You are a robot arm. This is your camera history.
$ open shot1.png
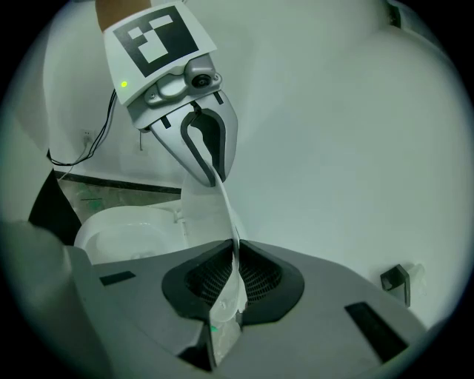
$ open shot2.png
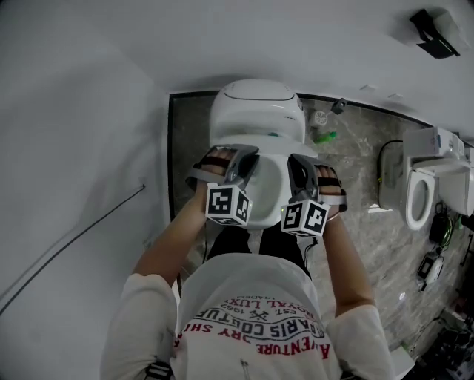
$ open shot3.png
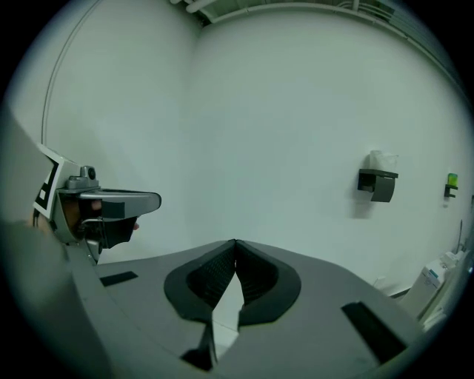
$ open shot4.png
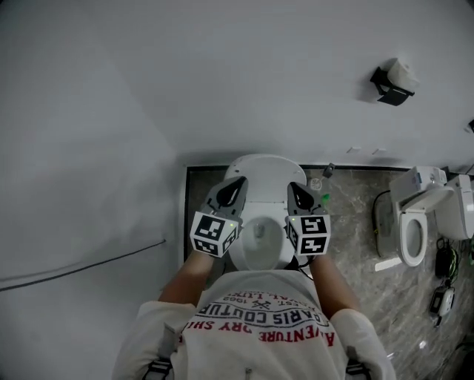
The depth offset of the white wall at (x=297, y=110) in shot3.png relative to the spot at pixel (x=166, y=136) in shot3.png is -14.9 cm.
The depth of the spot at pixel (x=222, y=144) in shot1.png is 13.1 cm.
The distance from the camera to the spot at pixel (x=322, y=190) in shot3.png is 45.5 cm.
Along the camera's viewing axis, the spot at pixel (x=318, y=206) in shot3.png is 47.0 cm out.
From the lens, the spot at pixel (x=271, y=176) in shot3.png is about 53.6 cm away.
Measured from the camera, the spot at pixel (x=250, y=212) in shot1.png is 70.8 cm away.
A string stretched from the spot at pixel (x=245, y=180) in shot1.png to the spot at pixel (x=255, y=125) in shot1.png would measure 37.9 cm.
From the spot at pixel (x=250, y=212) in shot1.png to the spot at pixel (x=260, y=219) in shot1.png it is 8.6 cm.
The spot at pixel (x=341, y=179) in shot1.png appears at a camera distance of 38.6 cm.
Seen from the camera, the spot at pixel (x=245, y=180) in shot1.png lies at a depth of 76.2 cm.
